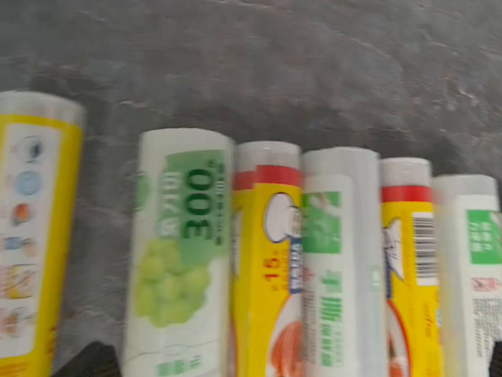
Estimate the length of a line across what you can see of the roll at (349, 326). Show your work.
True size ≈ 4.5 cm
Endpoints: (305, 328), (385, 325)
Size in pixels = √((385 - 305)² + (328 - 325)²) = 80 px
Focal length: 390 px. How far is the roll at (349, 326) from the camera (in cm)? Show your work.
Distance = focal length × true size / size in pixels = 390 × 4.5 / 80 = 21.9 cm
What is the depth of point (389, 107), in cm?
29.5
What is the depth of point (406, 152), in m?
0.292
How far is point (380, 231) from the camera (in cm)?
22.7
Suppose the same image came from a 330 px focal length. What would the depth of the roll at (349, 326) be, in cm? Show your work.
Distance = focal length × true size / size in pixels = 330 × 4.5 / 80 = 18.6 cm
